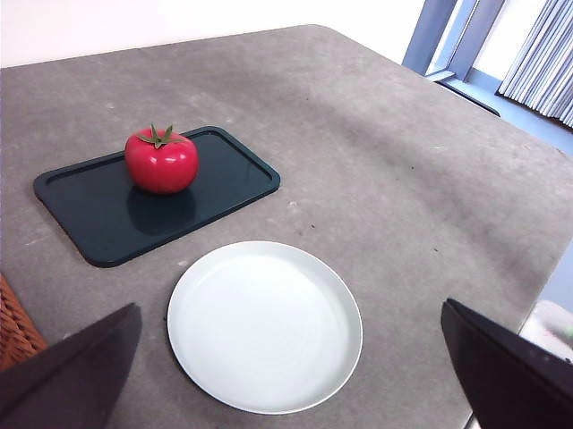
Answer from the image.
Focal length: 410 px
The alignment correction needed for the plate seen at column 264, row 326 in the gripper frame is 1 inch to the left and 7 inches down.
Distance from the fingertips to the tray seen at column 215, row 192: 17 inches.
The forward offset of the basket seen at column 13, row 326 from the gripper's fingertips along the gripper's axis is 5 inches.
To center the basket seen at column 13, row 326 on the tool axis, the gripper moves 8 inches to the left and 4 inches down.
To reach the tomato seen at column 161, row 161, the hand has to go left.
